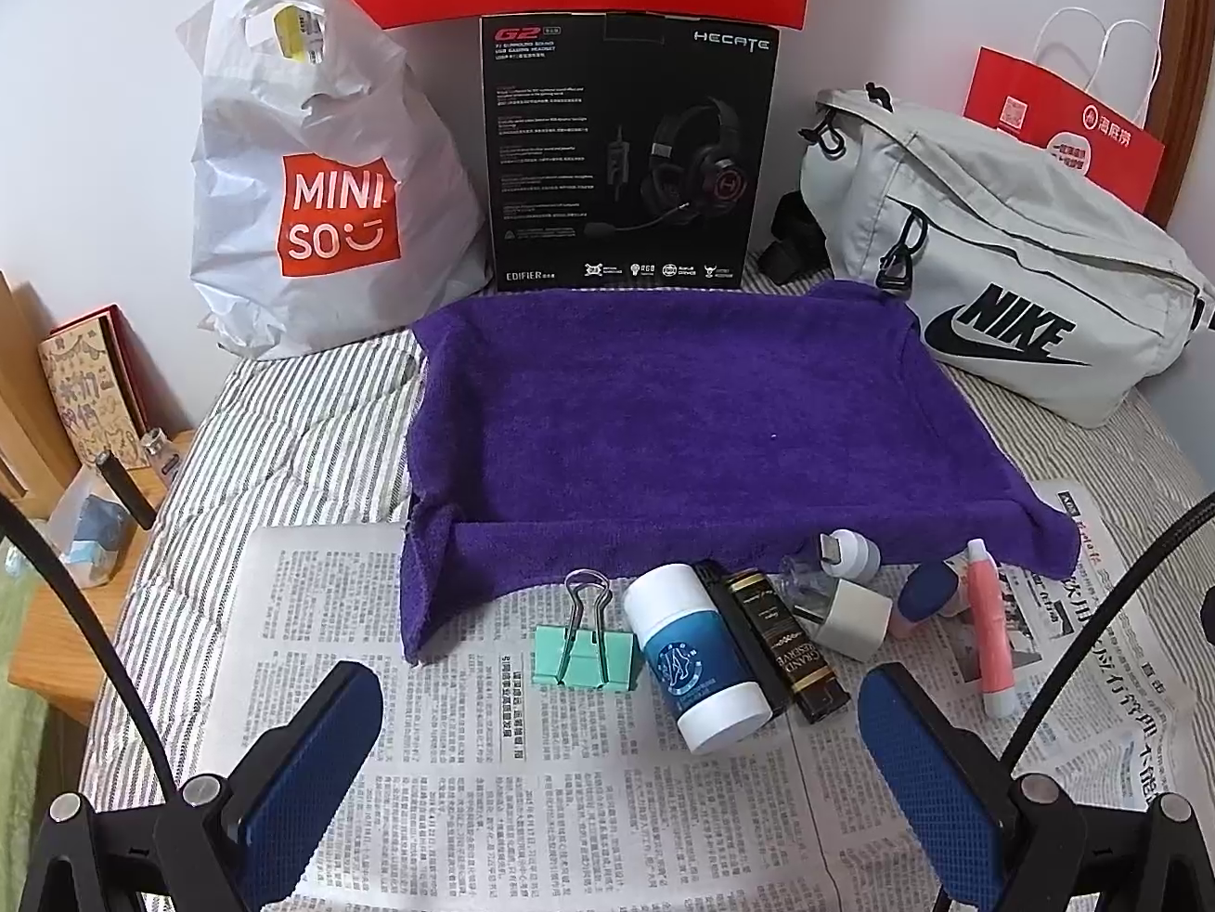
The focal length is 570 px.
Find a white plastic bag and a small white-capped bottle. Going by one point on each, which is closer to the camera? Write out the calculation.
White plastic bag: at (306, 201), depth ≈ 29.2 cm
Small white-capped bottle: at (854, 620), depth ≈ 23.5 cm
Depths: 23.5 < 29.2
Closer to the camera: small white-capped bottle
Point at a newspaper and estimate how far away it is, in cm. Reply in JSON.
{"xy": [537, 880], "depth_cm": 18.0}
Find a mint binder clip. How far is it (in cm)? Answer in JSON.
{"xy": [586, 652], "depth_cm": 23.5}
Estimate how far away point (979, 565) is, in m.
0.239
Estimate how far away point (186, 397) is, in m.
0.568
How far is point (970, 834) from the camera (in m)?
0.061
